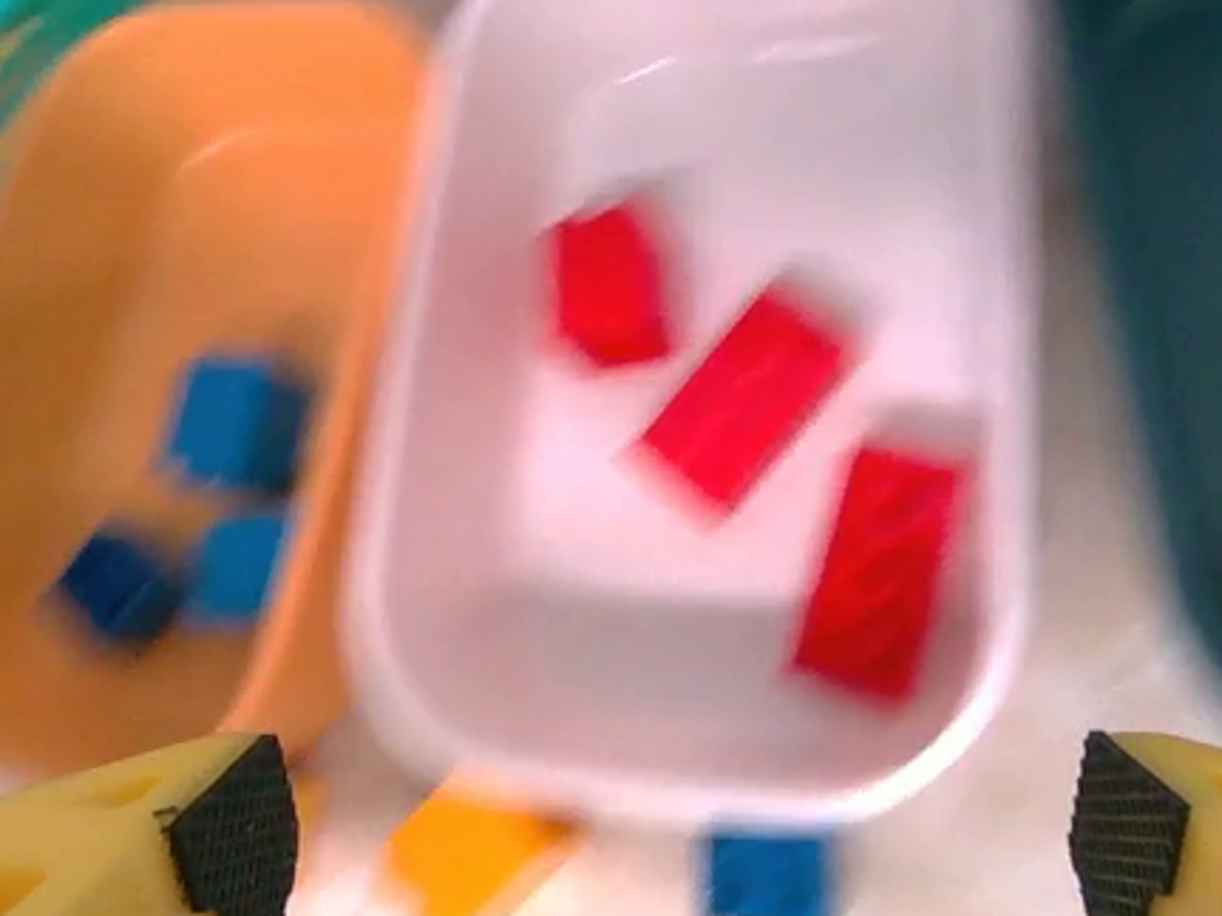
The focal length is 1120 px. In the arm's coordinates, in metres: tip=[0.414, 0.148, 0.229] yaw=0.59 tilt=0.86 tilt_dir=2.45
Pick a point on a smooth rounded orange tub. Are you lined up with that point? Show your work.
Smooth rounded orange tub: pixel (114, 245)
Going straight down, the gripper lands at: (915, 787)
Offset right in the image ≈ -0.278 m
Offset up in the image ≈ 0.186 m
Image right, in the arm's axes = (cos(yaw), sin(yaw)) = (cos(0.59), sin(0.59)) = (0.831, 0.556)
Image up, in the arm's axes = (-sin(yaw), cos(yaw)) = (-0.556, 0.831)
Move = offset right × image right + offset up × image up = -0.278 × (0.831, 0.556) + 0.186 × (-0.556, 0.831) = (-0.334, 0.000) m
Target = tip + move = (0.414, 0.148) + (-0.334, 0.000) = (0.080, 0.148) m
Length of the move = √((-0.334)² + 0.000²) = 0.334 m
Lined up (within 0.02 m)? 0.334 ≥ 0.02, so no
